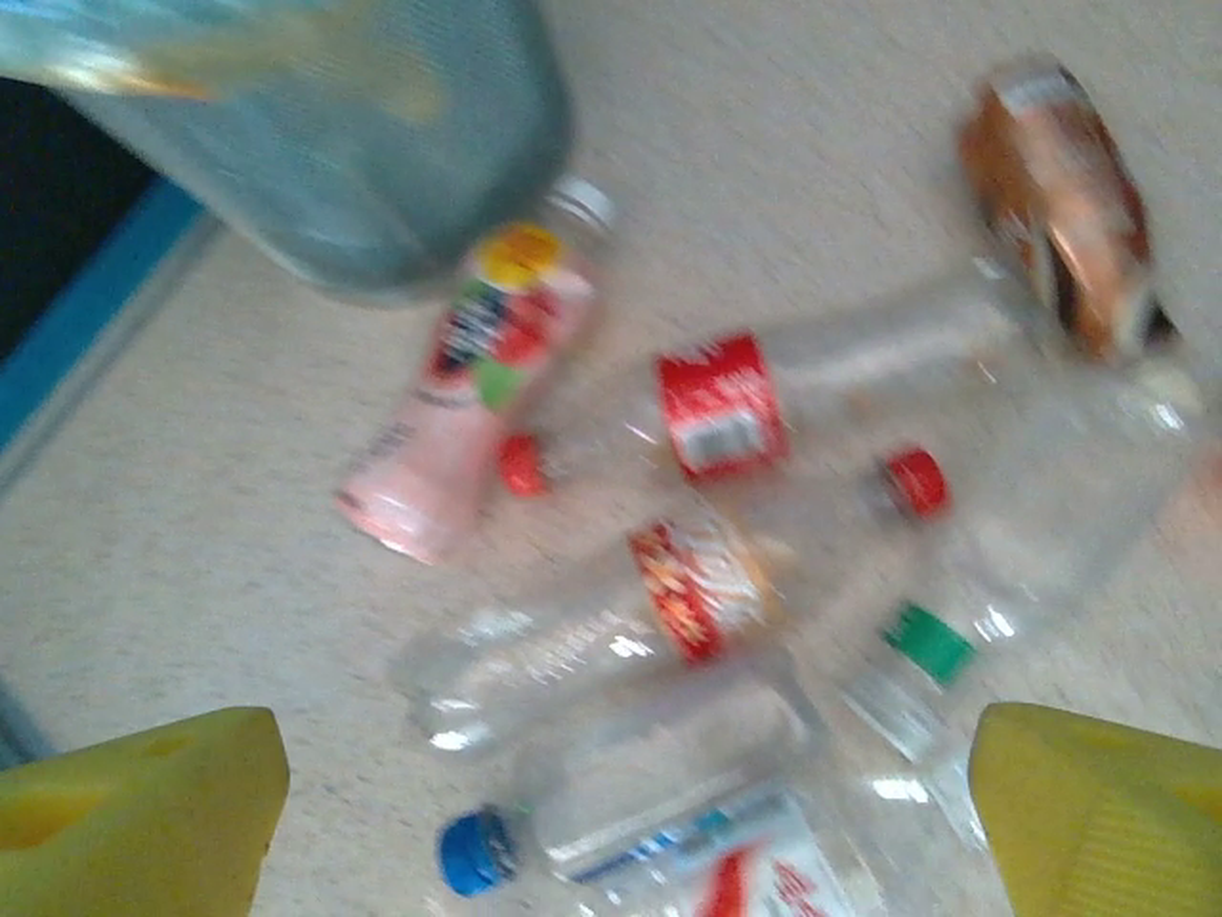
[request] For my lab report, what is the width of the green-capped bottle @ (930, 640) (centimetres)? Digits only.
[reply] 5.8
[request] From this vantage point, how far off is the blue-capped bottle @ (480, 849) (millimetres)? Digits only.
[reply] 294
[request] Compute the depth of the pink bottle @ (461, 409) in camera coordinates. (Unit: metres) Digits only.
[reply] 0.348
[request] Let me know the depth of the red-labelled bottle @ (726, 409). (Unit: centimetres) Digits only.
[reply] 31.3
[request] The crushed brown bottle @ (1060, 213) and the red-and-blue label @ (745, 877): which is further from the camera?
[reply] crushed brown bottle
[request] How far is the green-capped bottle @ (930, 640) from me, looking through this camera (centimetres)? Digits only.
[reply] 27.8
